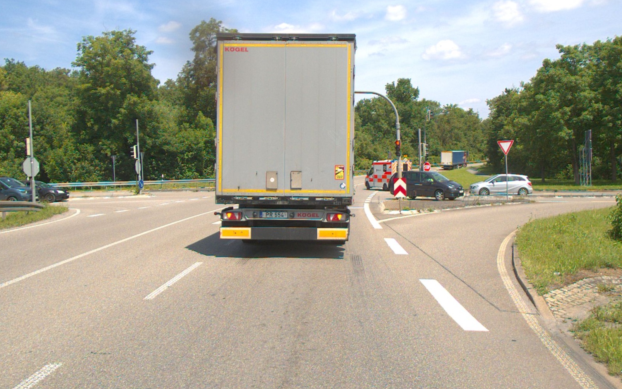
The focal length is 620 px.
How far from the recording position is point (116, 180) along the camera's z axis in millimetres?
60798

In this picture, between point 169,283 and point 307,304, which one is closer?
point 307,304

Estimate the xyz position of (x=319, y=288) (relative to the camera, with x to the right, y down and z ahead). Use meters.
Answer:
(0.11, 1.22, 8.52)

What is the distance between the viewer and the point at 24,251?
12594mm

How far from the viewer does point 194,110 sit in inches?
2885

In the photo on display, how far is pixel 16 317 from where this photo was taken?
679 centimetres

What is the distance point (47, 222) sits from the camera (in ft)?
67.6

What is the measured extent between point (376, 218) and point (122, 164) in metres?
43.7

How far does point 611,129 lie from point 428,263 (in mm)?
48050

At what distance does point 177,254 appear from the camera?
12.2 m

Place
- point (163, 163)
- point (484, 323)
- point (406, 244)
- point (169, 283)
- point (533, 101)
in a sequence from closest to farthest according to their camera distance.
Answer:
1. point (484, 323)
2. point (169, 283)
3. point (406, 244)
4. point (533, 101)
5. point (163, 163)

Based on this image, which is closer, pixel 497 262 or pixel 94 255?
pixel 497 262

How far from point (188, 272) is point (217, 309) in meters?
2.78

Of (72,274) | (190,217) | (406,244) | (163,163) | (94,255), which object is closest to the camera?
(72,274)

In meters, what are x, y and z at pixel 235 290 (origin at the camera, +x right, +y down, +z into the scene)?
(-1.01, 1.22, 8.42)

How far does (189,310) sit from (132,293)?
1328mm

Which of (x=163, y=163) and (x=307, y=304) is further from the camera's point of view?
(x=163, y=163)

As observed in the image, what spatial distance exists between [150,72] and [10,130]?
1554 cm

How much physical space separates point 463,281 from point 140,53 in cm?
5845

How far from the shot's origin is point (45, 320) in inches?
264

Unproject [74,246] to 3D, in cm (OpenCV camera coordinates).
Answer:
(-504, 106, 1339)

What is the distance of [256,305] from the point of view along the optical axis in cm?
745

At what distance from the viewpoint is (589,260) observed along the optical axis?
932 centimetres
